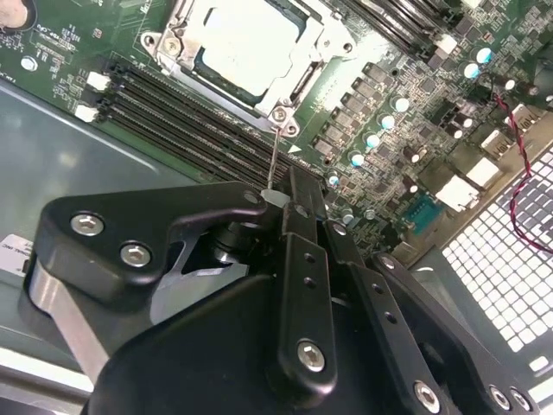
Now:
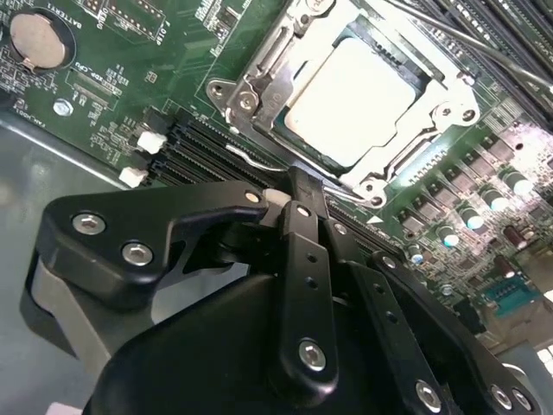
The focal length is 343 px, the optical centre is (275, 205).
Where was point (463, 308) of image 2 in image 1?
[386, 230]
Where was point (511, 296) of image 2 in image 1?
[422, 212]
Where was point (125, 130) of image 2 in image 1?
[80, 81]
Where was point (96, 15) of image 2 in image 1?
out of view
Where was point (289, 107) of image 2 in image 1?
[204, 48]
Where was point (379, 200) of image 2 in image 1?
[293, 129]
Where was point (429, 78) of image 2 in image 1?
[307, 16]
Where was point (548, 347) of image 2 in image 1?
[449, 245]
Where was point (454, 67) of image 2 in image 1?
[327, 8]
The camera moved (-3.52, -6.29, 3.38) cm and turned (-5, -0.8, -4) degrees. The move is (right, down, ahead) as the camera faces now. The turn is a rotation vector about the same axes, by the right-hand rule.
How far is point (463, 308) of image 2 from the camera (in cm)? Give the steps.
Same point in image 1: (386, 230)
Lens distortion: small
Corrected for the turn = (386, 230) rotated by (5, 0.8, 4) degrees = (390, 208)
Shift in y = 208 − 308 = -100 px
Pixels from centre = 208 − 205 = 3 px
Depth = (focal length × move down − pixels from centre × move ahead) / shift = (343 × (-6.29) − 3 × 3.38) / (-100) = (-2157.47 − 10.14) / (-100) = -2167.61 / (-100) = 21.7 cm
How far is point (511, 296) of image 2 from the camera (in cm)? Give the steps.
Same point in image 1: (422, 212)
Lens distortion: small
Corrected for the turn = (422, 212) rotated by (5, 0.8, 4) degrees = (428, 192)
Shift in y = 192 − 296 = -104 px
Pixels from centre = 192 − 205 = -13 px
Depth = (focal length × move down − pixels from centre × move ahead) / shift = (343 × (-6.29) − (-13) × 3.38) / (-104) = (-2157.47 − (-43.94)) / (-104) = -2113.53 / (-104) = 20.3 cm
